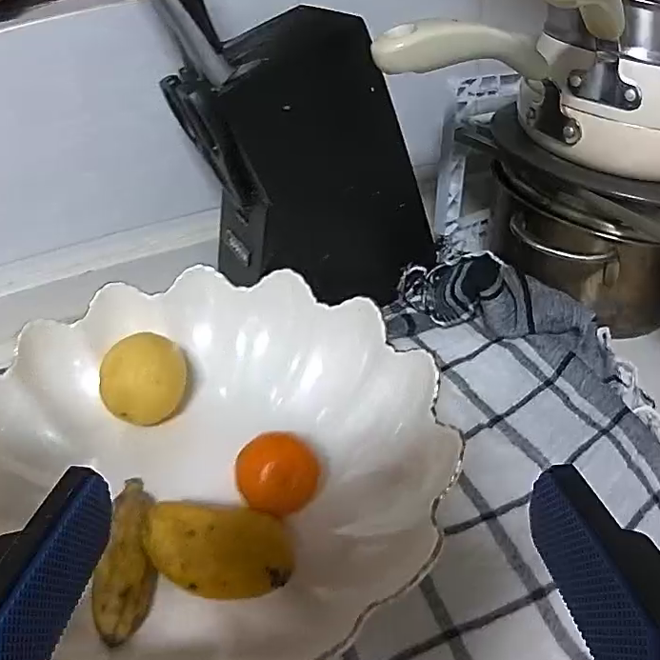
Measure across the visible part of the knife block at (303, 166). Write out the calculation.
Physical size ≈ 12.8 cm
Edge pixels: (224, 191), (402, 136)
Apparent size = √((402 − 224)² + (191 − 136)²) = 186 px
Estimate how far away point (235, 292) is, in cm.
40.1
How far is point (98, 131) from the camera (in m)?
0.42
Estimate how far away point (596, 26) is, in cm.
31.8
